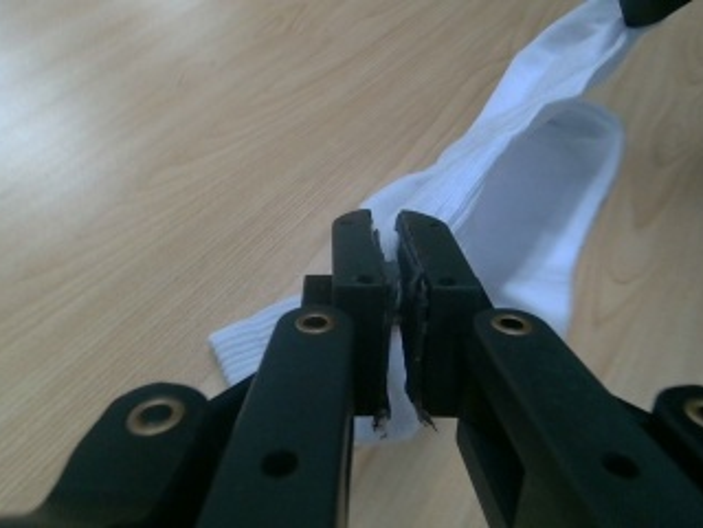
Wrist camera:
[request] Which is closest to the camera between the sock @ (x=504, y=210) and the surface at (x=464, y=379)?
[reply] The surface at (x=464, y=379) is closer.
[request] From the camera's viewpoint, is the surface at (x=600, y=174) closer in than the surface at (x=447, y=58)?
[reply] yes
[request] The surface at (x=343, y=344) is it farther from camera than the surface at (x=240, y=58)?
[reply] no
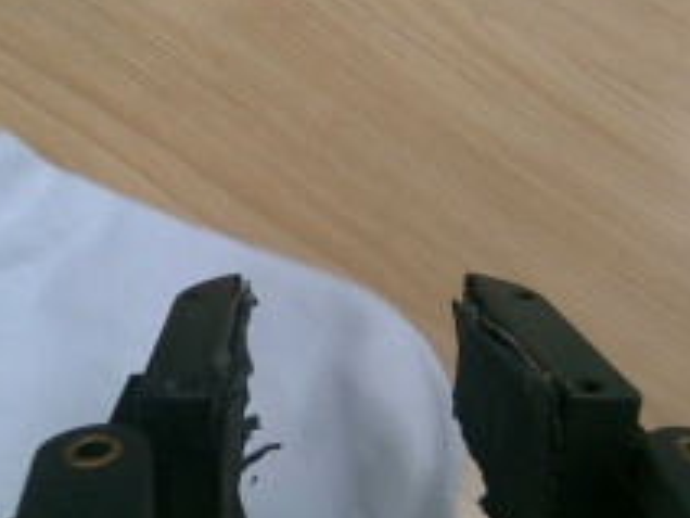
[request] Which is closest to the camera between the surface at (x=333, y=425) and the surface at (x=206, y=96)?
[reply] The surface at (x=333, y=425) is closer.
